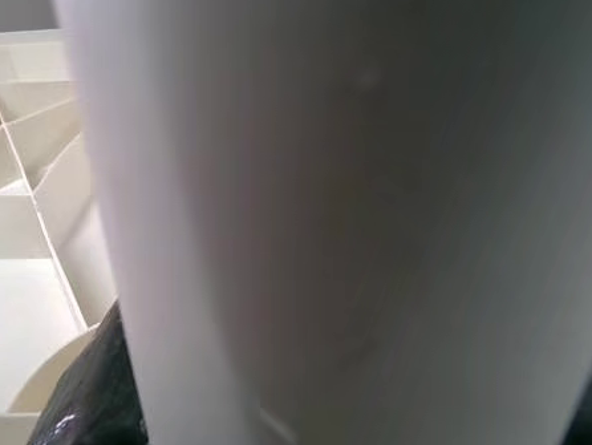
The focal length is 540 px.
**Camera distance of the spot at x=462, y=64?**
about 5.0 cm

**Find the depth of the spot at x=369, y=51.**
about 5.0 cm

**How far does the spot at x=214, y=326 lie from the point of view of this shot?**
about 6.2 cm

**How far into the scene is the spot at x=88, y=352, counting from the camera?**
about 6.8 cm

**Tell me the distance between the camera and the spot at x=116, y=417.**
about 6.1 cm

**Work out how far the spot at x=420, y=157 is from the camera's viewpoint.**
about 5.3 cm

**Roughly how far is the spot at x=214, y=326 from the spot at x=420, y=157 in the actual scene?**
about 2.9 cm

**How far from the camera would you say the spot at x=169, y=112 is?**
about 5.6 cm

